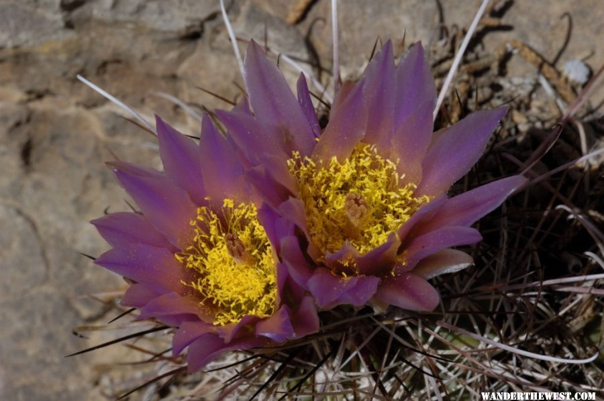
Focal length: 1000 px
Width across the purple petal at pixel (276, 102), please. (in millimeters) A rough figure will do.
10 millimeters
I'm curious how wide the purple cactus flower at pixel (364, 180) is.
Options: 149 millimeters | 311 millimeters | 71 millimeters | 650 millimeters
71 millimeters
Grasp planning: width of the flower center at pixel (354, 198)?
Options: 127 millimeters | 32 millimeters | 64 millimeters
32 millimeters
